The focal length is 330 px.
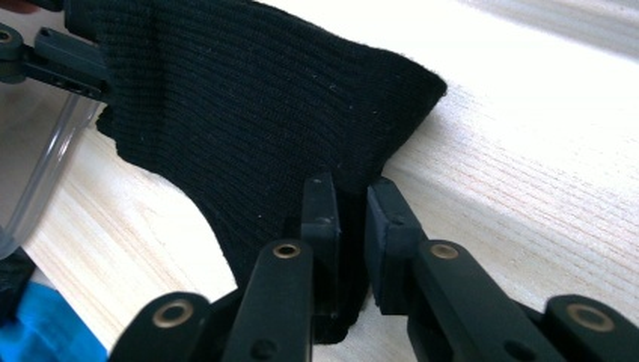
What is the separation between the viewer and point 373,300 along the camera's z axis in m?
0.10

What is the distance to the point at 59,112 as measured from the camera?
0.18 meters

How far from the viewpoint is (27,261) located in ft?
0.67

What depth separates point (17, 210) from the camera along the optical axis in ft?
0.60

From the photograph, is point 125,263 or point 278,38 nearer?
point 278,38

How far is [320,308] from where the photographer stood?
0.07m

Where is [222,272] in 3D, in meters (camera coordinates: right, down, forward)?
(-0.040, 0.038, 0.135)

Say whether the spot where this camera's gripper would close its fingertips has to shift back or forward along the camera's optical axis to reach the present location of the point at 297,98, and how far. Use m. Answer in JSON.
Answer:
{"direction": "back", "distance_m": 0.017}

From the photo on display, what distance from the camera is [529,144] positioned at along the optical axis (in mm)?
102

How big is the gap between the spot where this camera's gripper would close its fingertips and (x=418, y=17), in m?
0.07

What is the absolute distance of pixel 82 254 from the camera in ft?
0.54

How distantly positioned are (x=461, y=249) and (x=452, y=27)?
3.25 inches

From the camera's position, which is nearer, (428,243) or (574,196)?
(428,243)

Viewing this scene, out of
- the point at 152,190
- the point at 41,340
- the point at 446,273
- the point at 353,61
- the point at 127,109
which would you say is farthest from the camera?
the point at 41,340

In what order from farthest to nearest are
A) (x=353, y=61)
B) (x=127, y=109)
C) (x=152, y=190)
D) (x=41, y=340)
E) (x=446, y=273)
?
(x=41, y=340) → (x=152, y=190) → (x=127, y=109) → (x=353, y=61) → (x=446, y=273)

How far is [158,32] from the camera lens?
101mm

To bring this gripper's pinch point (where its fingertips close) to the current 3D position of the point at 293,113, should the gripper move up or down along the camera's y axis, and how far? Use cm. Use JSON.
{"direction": "up", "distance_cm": 2.6}

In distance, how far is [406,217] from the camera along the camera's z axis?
2.89 inches

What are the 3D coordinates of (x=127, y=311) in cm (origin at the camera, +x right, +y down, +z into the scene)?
(-8.9, 6.1, 15.1)

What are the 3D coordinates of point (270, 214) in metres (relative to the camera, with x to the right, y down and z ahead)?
(-0.015, 0.011, 0.101)

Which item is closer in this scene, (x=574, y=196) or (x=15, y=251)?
(x=574, y=196)

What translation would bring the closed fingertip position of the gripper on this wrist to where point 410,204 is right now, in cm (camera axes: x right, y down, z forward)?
(2.3, 0.2, 0.0)

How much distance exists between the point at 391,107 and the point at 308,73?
0.03 meters

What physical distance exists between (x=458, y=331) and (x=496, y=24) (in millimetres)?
103

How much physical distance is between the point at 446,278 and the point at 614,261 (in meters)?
0.07

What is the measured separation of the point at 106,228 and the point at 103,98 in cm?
7.5

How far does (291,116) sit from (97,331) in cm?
14.7
